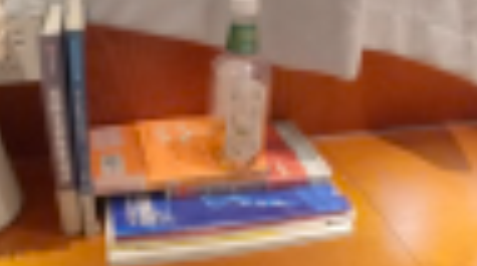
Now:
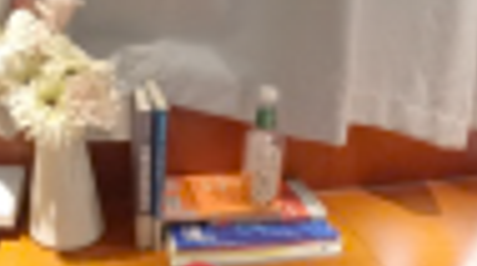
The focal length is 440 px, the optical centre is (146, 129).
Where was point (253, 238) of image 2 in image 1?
[230, 213]
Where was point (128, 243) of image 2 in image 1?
[51, 228]
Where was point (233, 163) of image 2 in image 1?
[198, 104]
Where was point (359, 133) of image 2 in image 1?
[370, 61]
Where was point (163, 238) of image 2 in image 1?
[98, 219]
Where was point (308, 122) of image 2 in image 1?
[304, 46]
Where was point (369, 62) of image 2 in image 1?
out of view
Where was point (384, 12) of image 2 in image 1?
out of view
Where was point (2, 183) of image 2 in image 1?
out of view
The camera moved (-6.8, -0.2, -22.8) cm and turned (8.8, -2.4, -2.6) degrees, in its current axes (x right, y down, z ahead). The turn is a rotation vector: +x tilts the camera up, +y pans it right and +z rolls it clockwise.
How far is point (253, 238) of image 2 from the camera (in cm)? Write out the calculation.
In image 1: (230, 213)
Lens distortion: too large to triangulate
Depth by eye: about 69.0 cm
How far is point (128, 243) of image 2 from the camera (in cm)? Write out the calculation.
In image 1: (51, 228)
Lens distortion: small
Without the rotation = (51, 228) rotated by (-8.8, 2.4, 2.6) degrees = (60, 297)
Disparity in x = 60 - 128 = -68 px
Pixels from centre = 60 - 146 = -86 px
Depth = (focal length * move right - pixels from centre * move ahead) / disparity = (440 * (-6.8) - (-86) * (-22.8)) / (-68) = (-2992 - 1960.8) / (-68) = -4952.8 / (-68) = 72.8 cm
